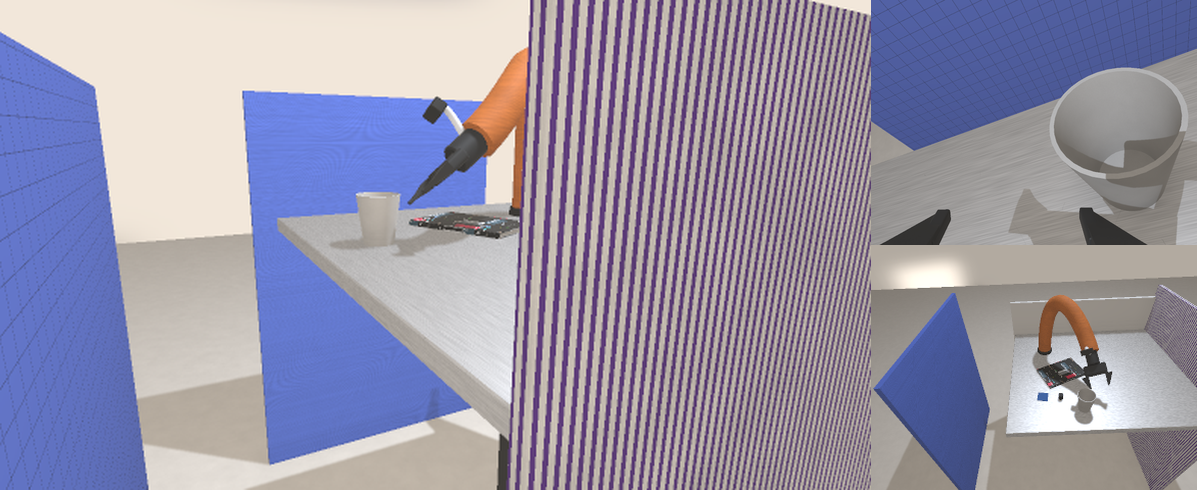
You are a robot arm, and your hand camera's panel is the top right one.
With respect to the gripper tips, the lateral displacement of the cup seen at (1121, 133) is 8.3 centimeters to the right.
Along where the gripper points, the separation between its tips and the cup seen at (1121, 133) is 8.1 centimeters.
